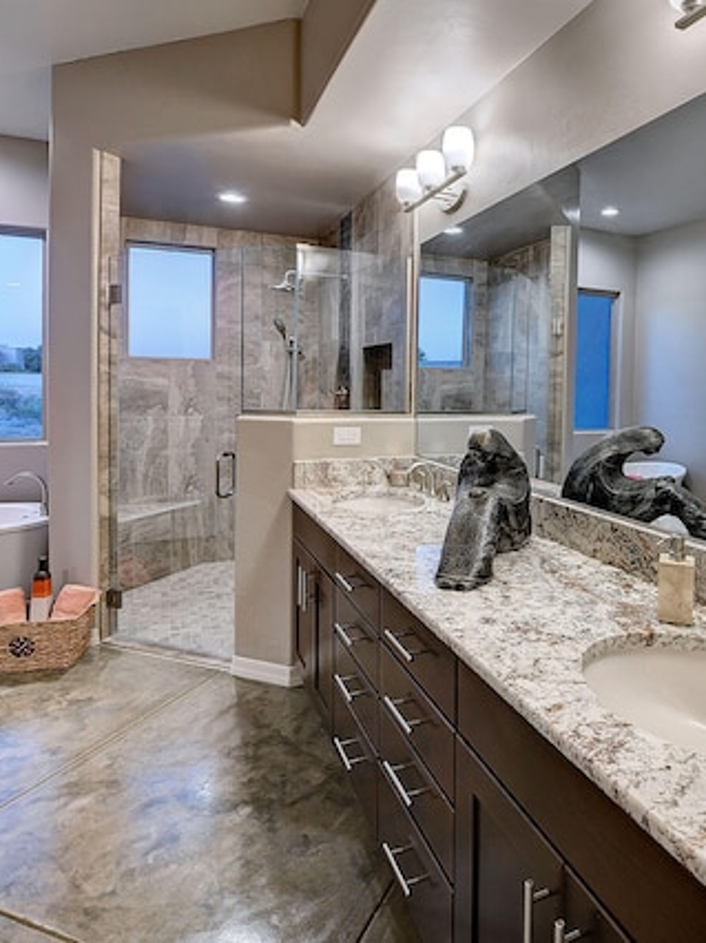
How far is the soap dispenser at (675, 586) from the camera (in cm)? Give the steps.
Edge pixels: (675, 536), (675, 625)
Real size ≈ 16.2 cm
Size in pixels = 625 - 536 = 89 px
Focal length ≈ 670 px
Depth = focal length × real size / size in pixels = 670 × 16.2 / 89 = 122.0 cm
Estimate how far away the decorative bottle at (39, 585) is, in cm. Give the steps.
Edge pixels: (44, 555), (39, 622)
Real size ≈ 30.7 cm
Size in pixels = √((44 - 39)² + (622 - 555)²) = 67 px
Depth = focal length × real size / size in pixels = 670 × 30.7 / 67 = 307.0 cm
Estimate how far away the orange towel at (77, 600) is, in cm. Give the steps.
Edge pixels: (54, 602), (98, 602)
Real size ≈ 20.8 cm
Size in pixels = 98 - 54 = 44 px
Depth = focal length × real size / size in pixels = 670 × 20.8 / 44 = 316.7 cm
